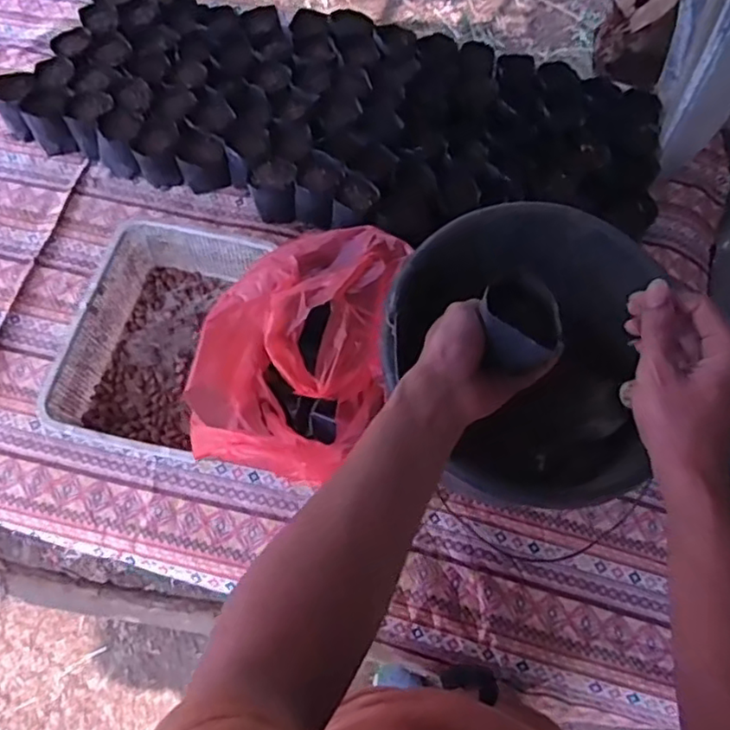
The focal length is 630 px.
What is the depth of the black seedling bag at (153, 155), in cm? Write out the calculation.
Edge pixels: (153, 115), (159, 188)
Actual size ≈ 10.5 cm
Size in pixels = √((159 − 153)² + (188 − 115)²) = 73 px
Distance = focal length × actual size / size in pixels = 630 × 10.5 / 73 = 90.6 cm
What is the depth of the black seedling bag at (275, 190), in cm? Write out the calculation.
Edge pixels: (273, 158), (273, 223)
Actual size ≈ 9.1 cm
Size in pixels = 223 − 158 = 65 px
Distance = focal length × actual size / size in pixels = 630 × 9.1 / 65 = 88.2 cm
